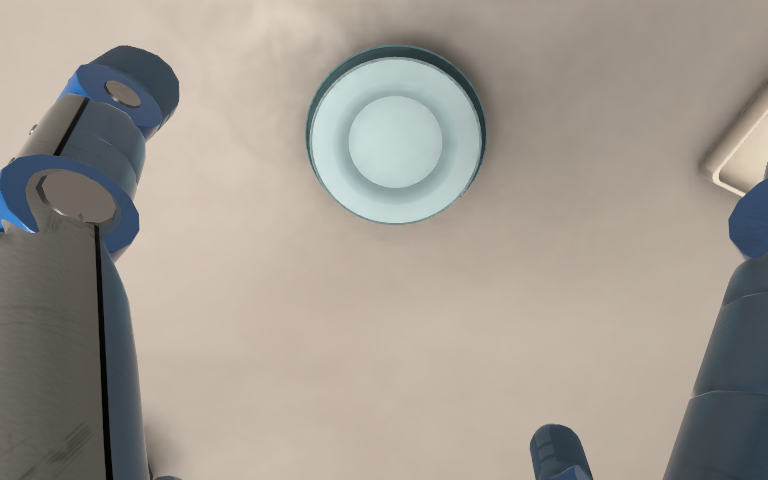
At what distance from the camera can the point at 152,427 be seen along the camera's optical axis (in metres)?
0.44

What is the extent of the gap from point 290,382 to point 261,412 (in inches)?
2.02

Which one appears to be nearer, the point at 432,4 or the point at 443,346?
the point at 432,4

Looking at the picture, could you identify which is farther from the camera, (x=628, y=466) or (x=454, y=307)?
(x=628, y=466)

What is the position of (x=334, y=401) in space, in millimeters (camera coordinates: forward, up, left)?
(411, -148, 45)

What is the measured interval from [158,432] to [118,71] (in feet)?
1.48

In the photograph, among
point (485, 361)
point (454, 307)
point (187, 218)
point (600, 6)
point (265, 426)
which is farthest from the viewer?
point (265, 426)

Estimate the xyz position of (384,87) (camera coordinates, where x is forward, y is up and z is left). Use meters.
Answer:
(0.247, 0.084, 0.000)

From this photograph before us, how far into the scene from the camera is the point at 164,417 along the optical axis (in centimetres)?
43.1

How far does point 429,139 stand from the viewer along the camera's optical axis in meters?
0.27

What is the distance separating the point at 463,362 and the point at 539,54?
0.806 ft

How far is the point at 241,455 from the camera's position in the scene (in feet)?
1.49

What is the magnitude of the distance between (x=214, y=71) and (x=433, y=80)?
0.14m

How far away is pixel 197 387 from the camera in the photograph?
1.343 feet

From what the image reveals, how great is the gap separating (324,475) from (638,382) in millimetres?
316

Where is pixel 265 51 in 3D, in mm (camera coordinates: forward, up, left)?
(268, 113, 71)

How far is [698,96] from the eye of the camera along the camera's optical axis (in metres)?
0.27

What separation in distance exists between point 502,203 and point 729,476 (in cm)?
27.8

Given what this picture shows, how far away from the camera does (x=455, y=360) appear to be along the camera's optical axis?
381 mm

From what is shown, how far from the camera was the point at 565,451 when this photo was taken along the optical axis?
0.494 feet

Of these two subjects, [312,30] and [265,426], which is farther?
[265,426]

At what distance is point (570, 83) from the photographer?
0.887ft

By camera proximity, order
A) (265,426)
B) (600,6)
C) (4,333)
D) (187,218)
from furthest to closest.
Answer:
(265,426)
(187,218)
(600,6)
(4,333)
